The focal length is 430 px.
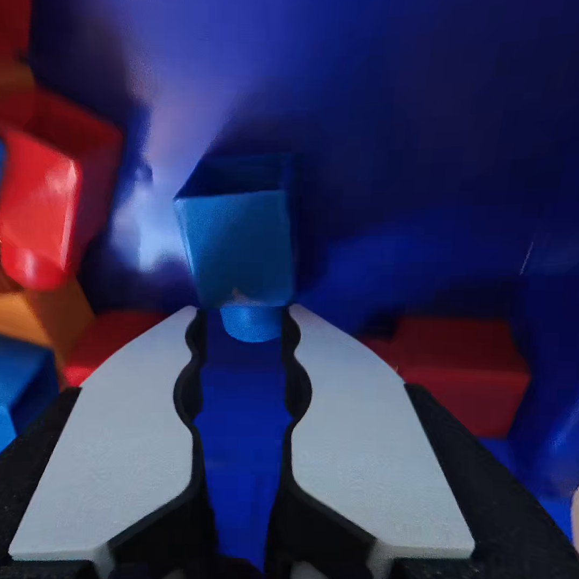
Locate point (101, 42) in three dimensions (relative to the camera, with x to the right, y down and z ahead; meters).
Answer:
(-0.056, -0.071, 0.130)

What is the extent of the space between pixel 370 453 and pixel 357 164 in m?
0.096

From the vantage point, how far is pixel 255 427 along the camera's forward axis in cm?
17.3

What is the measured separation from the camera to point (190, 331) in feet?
0.366

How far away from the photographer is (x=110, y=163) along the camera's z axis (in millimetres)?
138

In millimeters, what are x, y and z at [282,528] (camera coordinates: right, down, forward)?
(-2, 45, 75)

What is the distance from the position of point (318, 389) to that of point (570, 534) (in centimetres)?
11.1

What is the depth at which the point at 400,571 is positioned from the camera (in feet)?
0.195

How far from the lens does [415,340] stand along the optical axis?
16.2cm

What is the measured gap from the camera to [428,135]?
0.454 feet

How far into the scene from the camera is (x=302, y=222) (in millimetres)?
156

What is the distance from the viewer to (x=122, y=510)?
0.062 m

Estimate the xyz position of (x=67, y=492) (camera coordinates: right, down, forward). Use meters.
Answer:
(-0.037, 0.034, 0.064)

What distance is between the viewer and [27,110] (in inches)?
4.98
